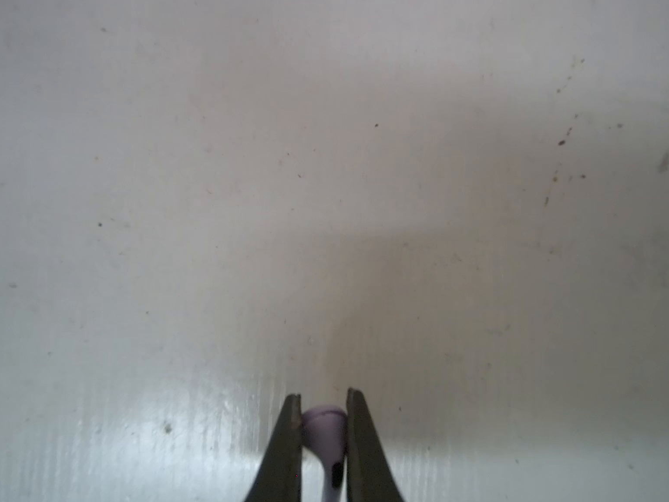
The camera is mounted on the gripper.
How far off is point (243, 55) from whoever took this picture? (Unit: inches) approximately 4.8in
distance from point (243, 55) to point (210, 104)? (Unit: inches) approximately 1.0in
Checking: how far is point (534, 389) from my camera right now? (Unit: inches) approximately 4.9in
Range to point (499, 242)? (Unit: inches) approximately 5.0in
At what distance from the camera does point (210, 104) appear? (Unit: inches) approximately 4.7in
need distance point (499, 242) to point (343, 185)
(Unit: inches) approximately 2.7in
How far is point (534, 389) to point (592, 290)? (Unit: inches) approximately 1.8in
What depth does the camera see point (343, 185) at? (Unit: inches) approximately 4.8in
